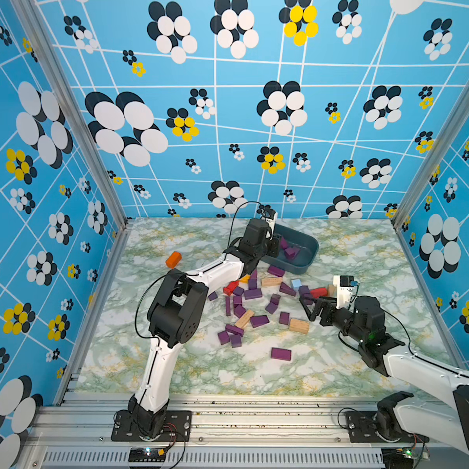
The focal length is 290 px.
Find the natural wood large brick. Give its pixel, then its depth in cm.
(296, 325), 90.5 cm
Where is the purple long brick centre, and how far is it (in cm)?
(256, 321), 93.7 cm
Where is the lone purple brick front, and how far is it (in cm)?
(284, 354), 86.6 cm
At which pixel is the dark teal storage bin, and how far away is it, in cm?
(308, 245), 110.3 cm
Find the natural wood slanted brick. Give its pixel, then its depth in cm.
(241, 324), 92.6 cm
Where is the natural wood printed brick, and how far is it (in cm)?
(267, 281), 102.5 cm
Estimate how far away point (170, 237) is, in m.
1.176
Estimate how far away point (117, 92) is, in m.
0.865
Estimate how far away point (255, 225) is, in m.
0.777
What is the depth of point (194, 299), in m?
0.558
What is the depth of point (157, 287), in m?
1.030
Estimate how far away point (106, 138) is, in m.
0.974
